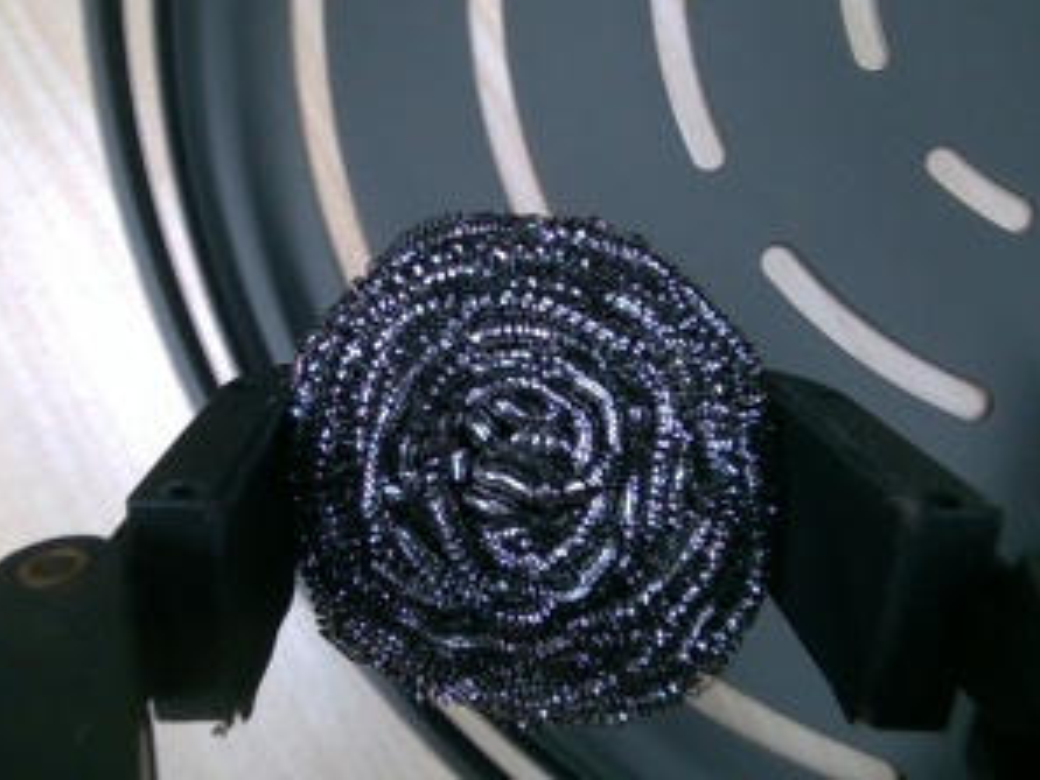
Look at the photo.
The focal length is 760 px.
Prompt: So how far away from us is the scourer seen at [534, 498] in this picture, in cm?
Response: 8.1 cm

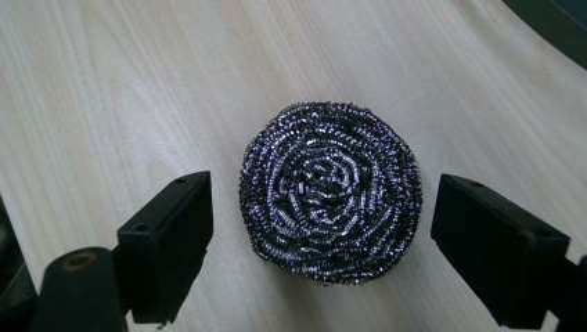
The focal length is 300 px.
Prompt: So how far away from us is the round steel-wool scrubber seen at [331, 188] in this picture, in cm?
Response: 9.0 cm

